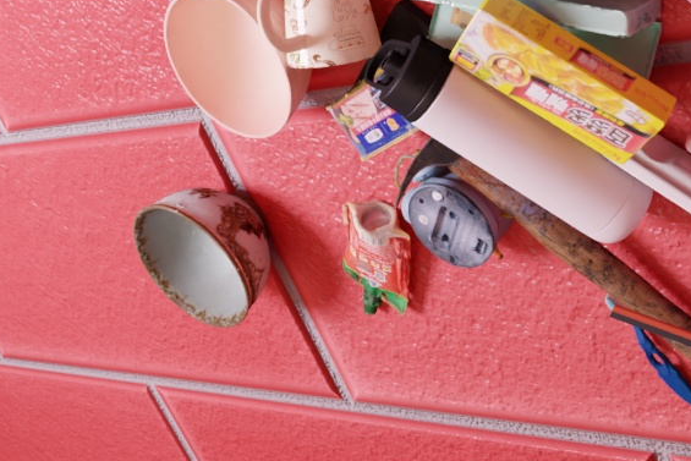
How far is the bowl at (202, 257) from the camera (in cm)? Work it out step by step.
Edges: (206, 187), (206, 324)
Actual size across the view ≈ 14.7 cm
Apparent size = 324 − 187 = 137 px
Focal length ≈ 1120 px
Depth = focal length × actual size ÷ apparent size = 1120 × 14.7 ÷ 137 = 120.2 cm
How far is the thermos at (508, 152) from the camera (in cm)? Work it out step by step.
Edges: (377, 52), (636, 227)
Actual size across the view ≈ 24.6 cm
Apparent size = √((636 − 377)² + (227 − 52)²) = 313 px
Depth = focal length × actual size ÷ apparent size = 1120 × 24.6 ÷ 313 = 88.0 cm
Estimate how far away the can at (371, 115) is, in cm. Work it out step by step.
Edges: (357, 80), (407, 138)
Actual size across the view ≈ 6.6 cm
Apparent size = √((407 − 357)² + (138 − 80)²) = 77 px
Depth = focal length × actual size ÷ apparent size = 1120 × 6.6 ÷ 77 = 96.0 cm
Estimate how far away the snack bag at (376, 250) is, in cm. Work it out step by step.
Edges: (373, 199), (373, 313)
Actual size across the view ≈ 11.5 cm
Apparent size = 313 − 199 = 114 px
Depth = focal length × actual size ÷ apparent size = 1120 × 11.5 ÷ 114 = 113.0 cm
